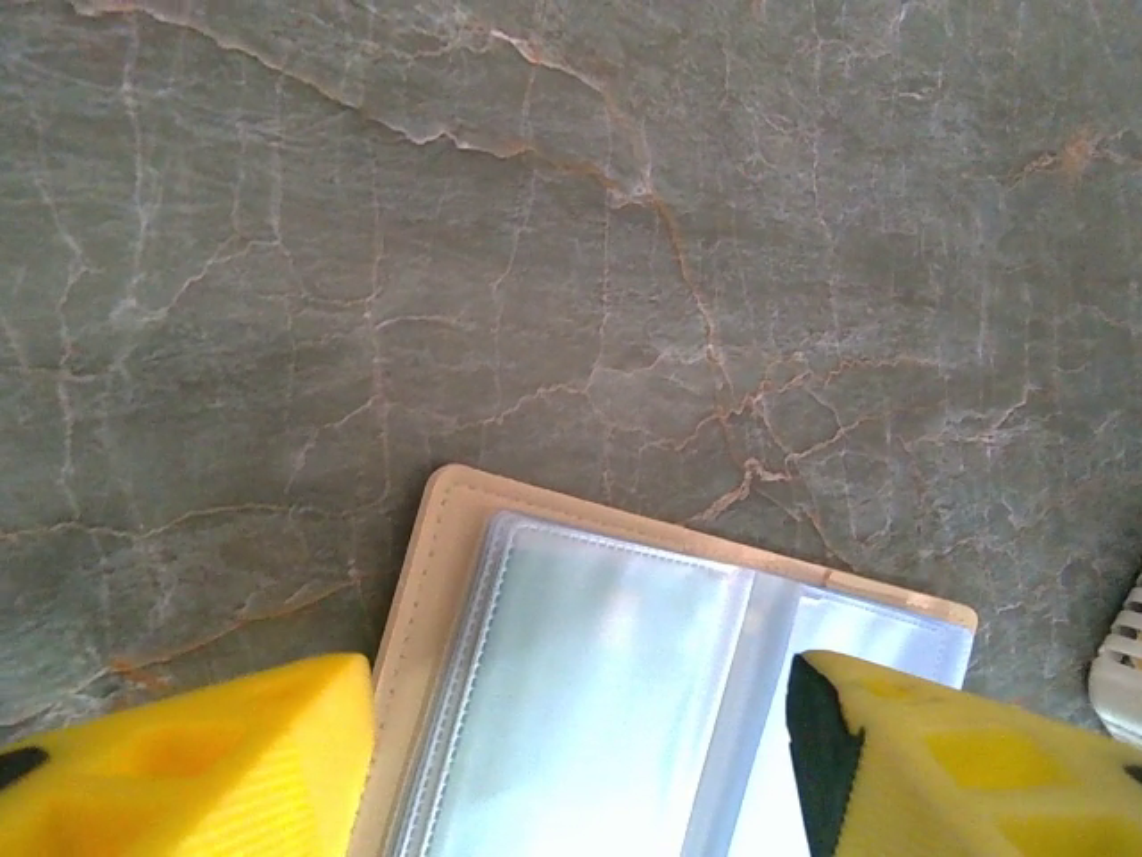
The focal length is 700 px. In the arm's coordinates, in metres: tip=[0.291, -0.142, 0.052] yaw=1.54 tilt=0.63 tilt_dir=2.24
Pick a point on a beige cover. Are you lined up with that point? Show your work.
Beige cover: at (461, 495)
Where the gripper would land if it went straight down: (477, 617)
Offset right in the image ≈ -0.001 m
Offset up in the image ≈ 0.021 m
Image right, in the arm's axes = (cos(yaw), sin(yaw)) = (cos(1.54), sin(1.54)) = (0.031, 1.000)
Image up, in the arm's axes = (-sin(yaw), cos(yaw)) = (-1.000, 0.031)
Move = offset right × image right + offset up × image up = -0.001 × (0.031, 1.000) + 0.021 × (-1.000, 0.031) = (-0.021, 0.000) m
New position = tip + move = (0.291, -0.142) + (-0.021, 0.000) = (0.270, -0.142) m
Length of the move = √((-0.021)² + 0.000²) = 0.021 m
Lined up (within 0.02 m)? 0.021 ≥ 0.02, so no
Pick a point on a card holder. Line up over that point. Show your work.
Card holder: at (609, 700)
Where the gripper would land if it went straight down: (477, 617)
Offset right in the image ≈ 0.027 m
Offset up in the image ≈ -0.021 m
Image right, in the arm's axes = (cos(yaw), sin(yaw)) = (cos(1.54), sin(1.54)) = (0.031, 1.000)
Image up, in the arm's axes = (-sin(yaw), cos(yaw)) = (-1.000, 0.031)
Move = offset right × image right + offset up × image up = 0.027 × (0.031, 1.000) + (-0.021) × (-1.000, 0.031) = (0.022, 0.026) m
New position = tip + move = (0.291, -0.142) + (0.022, 0.026) = (0.313, -0.116) m
Length of the move = √(0.022² + 0.026²) = 0.034 m
Lined up to begin with (within 0.02 m)? 0.034 ≥ 0.02, so no
